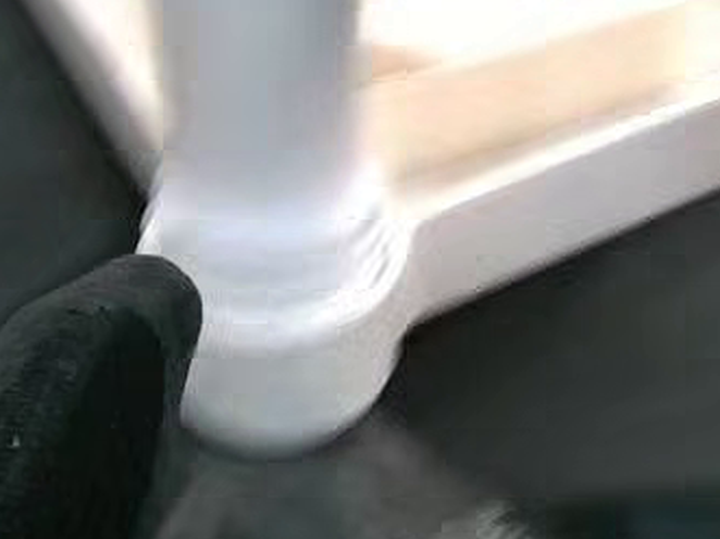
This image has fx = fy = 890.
- est. distance the surface at (305, 183) to the surface at (31, 214) (centimeters): 11.8
- viewer distance to the surface at (505, 248) (centimeters): 20.1
- the surface at (31, 214) z distance from camera (centimeters): 24.5
- the surface at (268, 185) depth estimate (centimeters): 15.7
- the surface at (305, 183) observed depth (centimeters): 15.8
- the surface at (59, 481) z-depth (centimeters): 7.0
